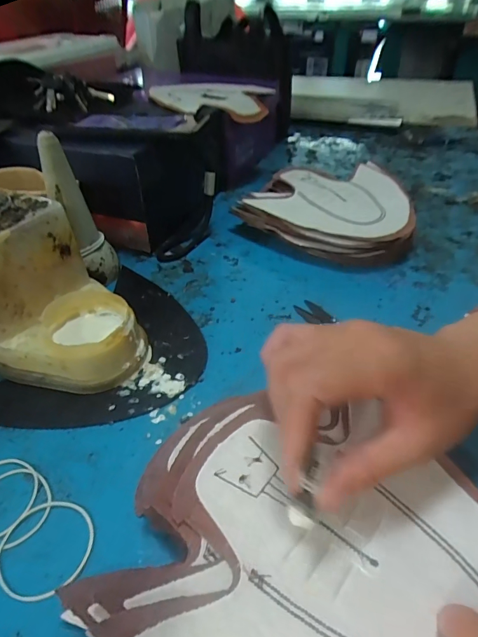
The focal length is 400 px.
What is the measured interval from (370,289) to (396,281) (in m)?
0.04

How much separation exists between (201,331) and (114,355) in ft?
0.29

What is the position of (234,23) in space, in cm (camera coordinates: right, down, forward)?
(-0.9, -53.3, 73.1)

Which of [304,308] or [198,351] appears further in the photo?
[304,308]

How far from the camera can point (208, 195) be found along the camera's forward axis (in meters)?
0.49

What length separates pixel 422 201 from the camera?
0.57 meters

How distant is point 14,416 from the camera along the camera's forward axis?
305 millimetres

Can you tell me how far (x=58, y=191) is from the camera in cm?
37.4

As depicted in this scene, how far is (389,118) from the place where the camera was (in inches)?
33.42

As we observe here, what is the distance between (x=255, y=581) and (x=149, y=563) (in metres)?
0.07

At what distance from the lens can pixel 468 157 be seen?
2.364 ft

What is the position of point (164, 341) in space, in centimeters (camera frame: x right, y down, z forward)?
(-6.6, 2.1, 36.0)

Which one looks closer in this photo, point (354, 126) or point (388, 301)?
point (388, 301)

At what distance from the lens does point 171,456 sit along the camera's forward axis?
0.24 m

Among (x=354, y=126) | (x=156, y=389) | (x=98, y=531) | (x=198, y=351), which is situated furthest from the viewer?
(x=354, y=126)

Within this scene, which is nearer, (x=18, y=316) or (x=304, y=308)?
(x=18, y=316)

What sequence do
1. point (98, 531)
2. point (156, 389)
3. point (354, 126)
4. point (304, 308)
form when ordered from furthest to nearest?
1. point (354, 126)
2. point (304, 308)
3. point (156, 389)
4. point (98, 531)

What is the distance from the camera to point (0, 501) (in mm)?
253

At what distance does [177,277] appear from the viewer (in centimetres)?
44.0

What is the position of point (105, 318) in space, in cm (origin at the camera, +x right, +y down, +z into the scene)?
(-11.5, 0.0, 34.9)

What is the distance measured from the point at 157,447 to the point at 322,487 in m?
0.14

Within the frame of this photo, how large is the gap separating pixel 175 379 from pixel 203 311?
9.0 cm

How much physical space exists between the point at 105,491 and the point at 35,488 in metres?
0.04
